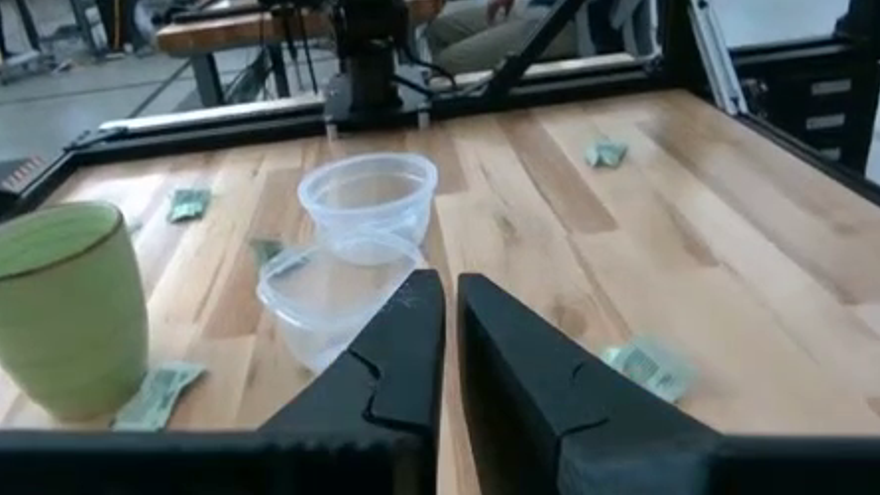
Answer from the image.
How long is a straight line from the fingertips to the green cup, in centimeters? 29.0
